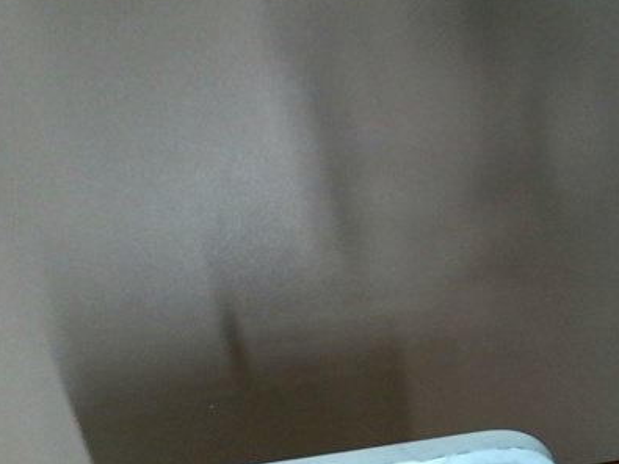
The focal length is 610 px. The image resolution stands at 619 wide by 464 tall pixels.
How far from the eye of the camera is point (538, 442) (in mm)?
169

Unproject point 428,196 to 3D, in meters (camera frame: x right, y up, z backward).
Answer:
(0.058, 0.017, -0.292)

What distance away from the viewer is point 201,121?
0.297 m

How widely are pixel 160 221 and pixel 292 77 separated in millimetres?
95

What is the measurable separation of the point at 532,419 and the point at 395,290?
4.05 inches

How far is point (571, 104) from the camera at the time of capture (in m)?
0.276

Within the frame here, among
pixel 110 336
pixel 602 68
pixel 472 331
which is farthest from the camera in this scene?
pixel 110 336

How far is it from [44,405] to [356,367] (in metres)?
0.170

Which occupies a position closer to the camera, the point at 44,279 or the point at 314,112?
the point at 314,112

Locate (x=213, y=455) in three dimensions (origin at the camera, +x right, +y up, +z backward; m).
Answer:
(-0.052, -0.123, -0.332)

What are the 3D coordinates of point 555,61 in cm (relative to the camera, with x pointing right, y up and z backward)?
(11.3, 7.8, -27.3)

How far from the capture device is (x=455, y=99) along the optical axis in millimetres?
282

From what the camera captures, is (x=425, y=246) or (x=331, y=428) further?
(x=331, y=428)

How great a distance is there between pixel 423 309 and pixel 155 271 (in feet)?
0.448

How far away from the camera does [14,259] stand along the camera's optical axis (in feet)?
1.056

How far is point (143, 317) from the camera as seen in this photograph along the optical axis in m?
0.321

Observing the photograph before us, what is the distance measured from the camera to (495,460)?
0.166m

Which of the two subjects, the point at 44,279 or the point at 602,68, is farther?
the point at 44,279

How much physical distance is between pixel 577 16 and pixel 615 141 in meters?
0.060

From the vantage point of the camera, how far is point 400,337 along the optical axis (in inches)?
12.10

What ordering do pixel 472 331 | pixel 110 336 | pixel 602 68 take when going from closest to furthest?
1. pixel 602 68
2. pixel 472 331
3. pixel 110 336

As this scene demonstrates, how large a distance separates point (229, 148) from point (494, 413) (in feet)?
0.631

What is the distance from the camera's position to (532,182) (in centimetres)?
28.5
